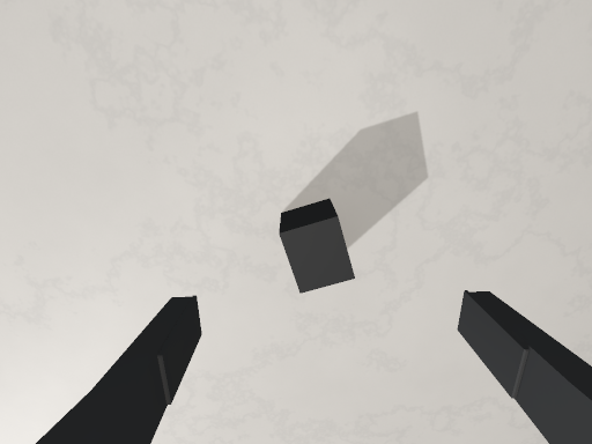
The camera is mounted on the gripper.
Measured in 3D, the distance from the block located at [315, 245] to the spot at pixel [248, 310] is 7.3 cm.
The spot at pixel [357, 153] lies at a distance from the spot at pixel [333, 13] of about 6.1 cm.
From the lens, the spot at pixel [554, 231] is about 16.7 cm away.
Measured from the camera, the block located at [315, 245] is 13.5 cm away.
